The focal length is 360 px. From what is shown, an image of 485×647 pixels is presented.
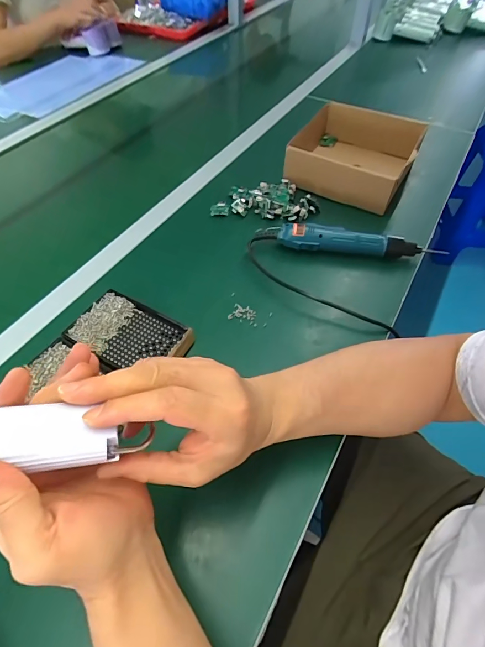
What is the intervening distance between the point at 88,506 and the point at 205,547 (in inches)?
6.75

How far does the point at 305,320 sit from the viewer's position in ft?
1.616

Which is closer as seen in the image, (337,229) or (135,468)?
(135,468)

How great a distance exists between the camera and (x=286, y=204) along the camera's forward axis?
61.1 centimetres

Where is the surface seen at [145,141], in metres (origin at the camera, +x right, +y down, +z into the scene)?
(-0.373, -0.694, 1.382)

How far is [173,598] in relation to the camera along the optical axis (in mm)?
246

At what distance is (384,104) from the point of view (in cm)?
112.2

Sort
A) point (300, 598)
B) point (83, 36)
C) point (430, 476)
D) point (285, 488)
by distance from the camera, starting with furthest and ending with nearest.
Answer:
point (83, 36)
point (430, 476)
point (300, 598)
point (285, 488)

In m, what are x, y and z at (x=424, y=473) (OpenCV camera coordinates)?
(0.247, 0.203, 0.490)

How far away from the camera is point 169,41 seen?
1276mm

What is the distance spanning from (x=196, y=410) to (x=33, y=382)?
0.275 meters

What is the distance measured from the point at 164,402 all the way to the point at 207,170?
592mm

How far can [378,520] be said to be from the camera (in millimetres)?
451

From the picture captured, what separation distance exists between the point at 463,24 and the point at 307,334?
1.304 meters

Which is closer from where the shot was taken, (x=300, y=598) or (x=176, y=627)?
(x=176, y=627)

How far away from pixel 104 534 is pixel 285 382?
181mm

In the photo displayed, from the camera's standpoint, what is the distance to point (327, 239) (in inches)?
21.21

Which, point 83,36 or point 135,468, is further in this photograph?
point 83,36

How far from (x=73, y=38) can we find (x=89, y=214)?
725 millimetres

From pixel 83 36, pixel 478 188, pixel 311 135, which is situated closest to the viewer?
pixel 311 135

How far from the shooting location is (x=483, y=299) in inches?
64.21

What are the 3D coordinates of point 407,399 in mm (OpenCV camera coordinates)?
(165, 76, 362)

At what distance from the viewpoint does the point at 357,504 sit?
463mm
